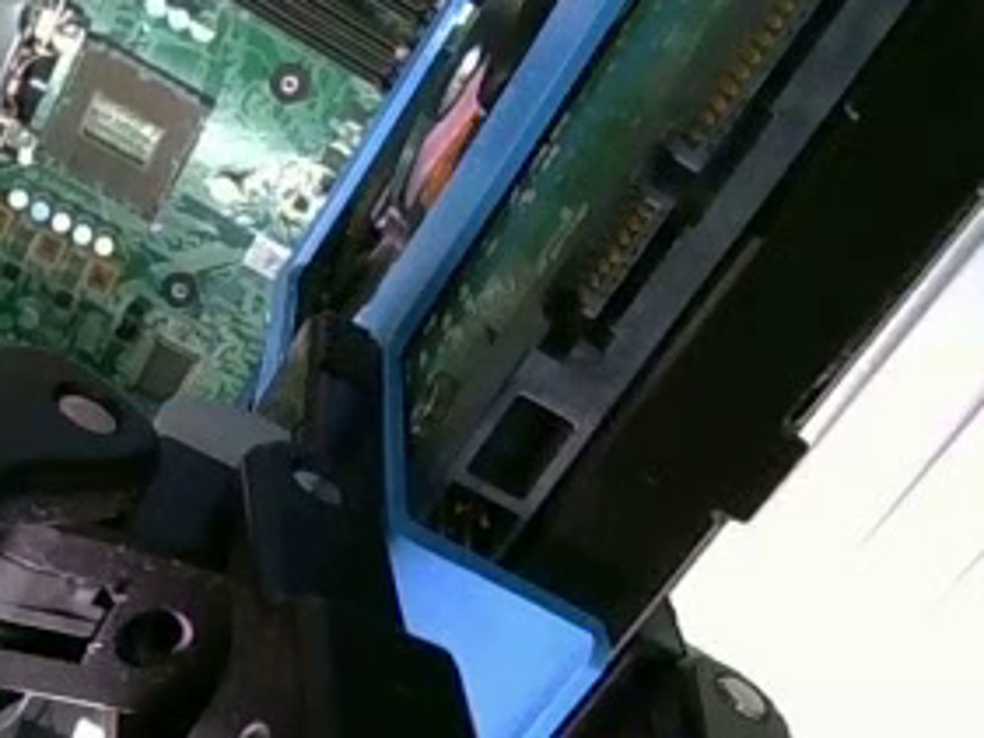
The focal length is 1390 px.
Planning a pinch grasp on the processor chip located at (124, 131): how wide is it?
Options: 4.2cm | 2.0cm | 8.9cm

4.2cm

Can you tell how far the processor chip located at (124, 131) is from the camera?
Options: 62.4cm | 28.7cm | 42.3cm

42.3cm

